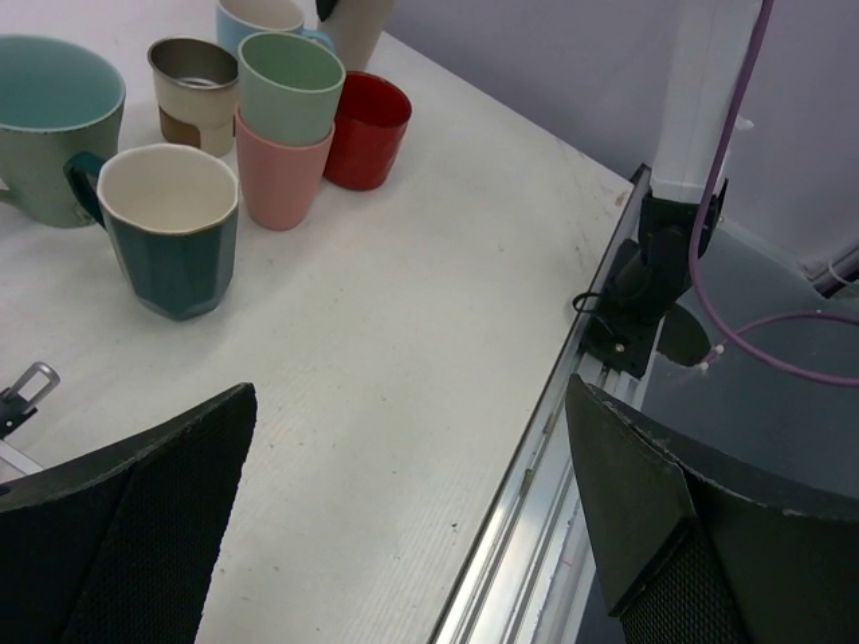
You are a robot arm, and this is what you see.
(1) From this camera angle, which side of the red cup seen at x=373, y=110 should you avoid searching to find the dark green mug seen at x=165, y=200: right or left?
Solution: right
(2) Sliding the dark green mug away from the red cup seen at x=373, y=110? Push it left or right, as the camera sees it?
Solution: left
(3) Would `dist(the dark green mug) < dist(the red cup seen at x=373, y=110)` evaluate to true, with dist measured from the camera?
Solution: yes
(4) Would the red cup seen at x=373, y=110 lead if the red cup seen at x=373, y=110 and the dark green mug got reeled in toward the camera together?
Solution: no
